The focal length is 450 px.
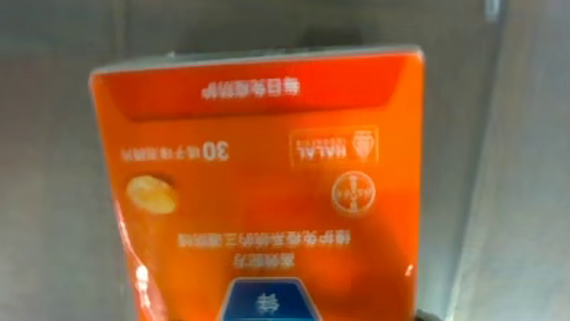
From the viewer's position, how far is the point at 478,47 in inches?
4.97

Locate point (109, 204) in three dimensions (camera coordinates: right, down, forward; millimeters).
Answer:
(-59, 15, 148)

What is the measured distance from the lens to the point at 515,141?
0.132 m

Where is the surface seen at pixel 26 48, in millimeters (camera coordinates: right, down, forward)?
(-80, -34, 138)

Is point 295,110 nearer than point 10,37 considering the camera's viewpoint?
Yes

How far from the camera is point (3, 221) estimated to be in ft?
0.499

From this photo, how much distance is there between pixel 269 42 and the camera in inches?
5.09

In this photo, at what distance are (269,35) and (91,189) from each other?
77 millimetres

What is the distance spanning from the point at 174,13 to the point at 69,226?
8.0 centimetres

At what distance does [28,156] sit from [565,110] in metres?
0.167

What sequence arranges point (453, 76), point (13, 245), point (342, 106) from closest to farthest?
point (342, 106), point (453, 76), point (13, 245)

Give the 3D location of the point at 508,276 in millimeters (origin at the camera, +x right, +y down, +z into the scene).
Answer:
(72, 37, 142)

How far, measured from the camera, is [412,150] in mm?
76

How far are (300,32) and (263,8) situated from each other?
1.2cm

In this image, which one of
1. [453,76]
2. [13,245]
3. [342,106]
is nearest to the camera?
[342,106]

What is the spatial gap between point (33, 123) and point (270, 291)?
10.7 cm

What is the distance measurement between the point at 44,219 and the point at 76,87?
0.157 feet

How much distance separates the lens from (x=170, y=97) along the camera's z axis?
7.7 centimetres

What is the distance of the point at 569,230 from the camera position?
0.450ft

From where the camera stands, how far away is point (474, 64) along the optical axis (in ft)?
0.417

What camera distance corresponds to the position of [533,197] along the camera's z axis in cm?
13.6

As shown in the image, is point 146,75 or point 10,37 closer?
point 146,75

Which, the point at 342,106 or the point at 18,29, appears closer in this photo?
the point at 342,106
